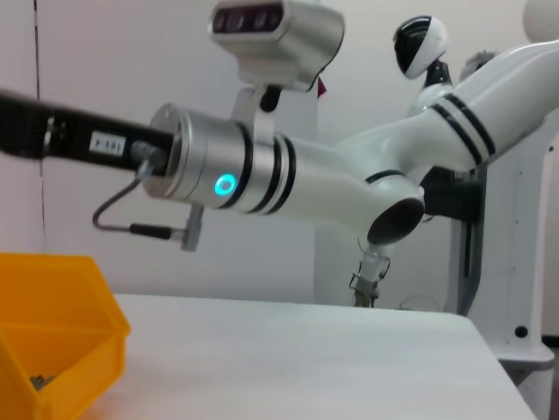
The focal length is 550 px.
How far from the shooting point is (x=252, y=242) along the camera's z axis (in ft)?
2.616

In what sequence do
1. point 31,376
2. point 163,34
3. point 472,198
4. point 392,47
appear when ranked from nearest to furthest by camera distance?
point 31,376
point 163,34
point 472,198
point 392,47

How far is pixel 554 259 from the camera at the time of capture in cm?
275.1

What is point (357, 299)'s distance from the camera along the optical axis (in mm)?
2006

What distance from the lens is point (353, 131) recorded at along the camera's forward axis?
8.519ft

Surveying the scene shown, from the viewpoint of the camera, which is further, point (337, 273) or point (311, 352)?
point (337, 273)

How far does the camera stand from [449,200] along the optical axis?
1.907 m

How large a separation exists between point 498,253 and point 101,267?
4.833 ft

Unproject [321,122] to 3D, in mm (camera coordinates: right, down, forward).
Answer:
(201, -418, 2611)

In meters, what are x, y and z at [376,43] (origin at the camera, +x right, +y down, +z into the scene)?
(0.445, -0.762, 2.540)

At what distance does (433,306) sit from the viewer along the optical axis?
2.394 meters

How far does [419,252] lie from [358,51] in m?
0.970

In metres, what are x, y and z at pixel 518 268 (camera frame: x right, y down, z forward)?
(0.815, 0.198, 1.892)

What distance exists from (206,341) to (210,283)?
0.698 feet

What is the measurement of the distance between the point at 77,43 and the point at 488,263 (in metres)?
1.553

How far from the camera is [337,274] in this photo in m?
2.693

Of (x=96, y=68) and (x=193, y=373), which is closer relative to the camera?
(x=193, y=373)

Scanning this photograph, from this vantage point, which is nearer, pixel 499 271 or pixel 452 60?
pixel 499 271

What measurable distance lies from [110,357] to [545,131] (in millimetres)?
1786

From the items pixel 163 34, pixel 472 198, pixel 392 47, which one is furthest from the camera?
pixel 392 47

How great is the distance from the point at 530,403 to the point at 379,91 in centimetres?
143.5

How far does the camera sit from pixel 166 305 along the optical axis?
2.397 feet

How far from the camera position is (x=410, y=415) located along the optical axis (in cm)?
44.9
